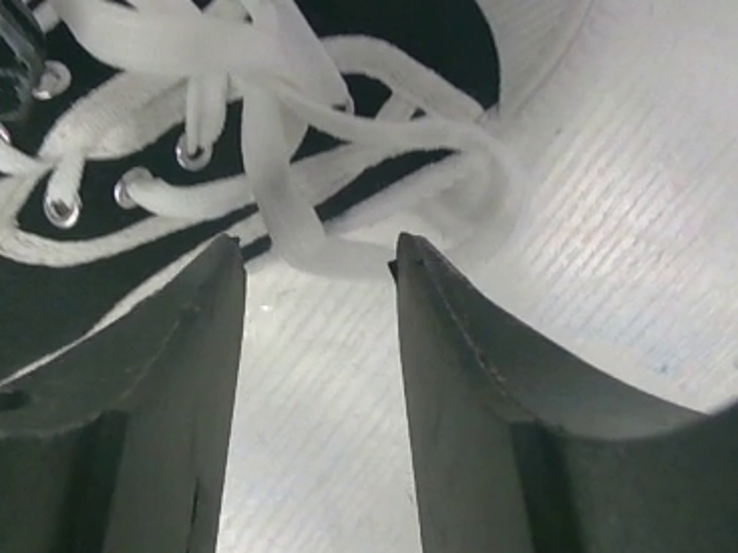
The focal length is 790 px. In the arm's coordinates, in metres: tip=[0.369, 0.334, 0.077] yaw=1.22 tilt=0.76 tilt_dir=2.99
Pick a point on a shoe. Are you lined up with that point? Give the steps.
Shoe: pixel (294, 43)
Going straight down, the gripper lands at: (337, 232)
Offset right in the image ≈ -0.008 m
Offset up in the image ≈ 0.041 m
Image right, in the arm's axes = (cos(yaw), sin(yaw)) = (cos(1.22), sin(1.22)) = (0.344, 0.939)
Image up, in the arm's axes = (-sin(yaw), cos(yaw)) = (-0.939, 0.344)
Move = offset right × image right + offset up × image up = -0.008 × (0.344, 0.939) + 0.041 × (-0.939, 0.344) = (-0.041, 0.007) m
Goal = tip + move = (0.369, 0.334) + (-0.041, 0.007) = (0.328, 0.341) m
Length of the move = √((-0.041)² + 0.007²) = 0.042 m
Lined up (within 0.02 m)? 0.042 ≥ 0.02, so no
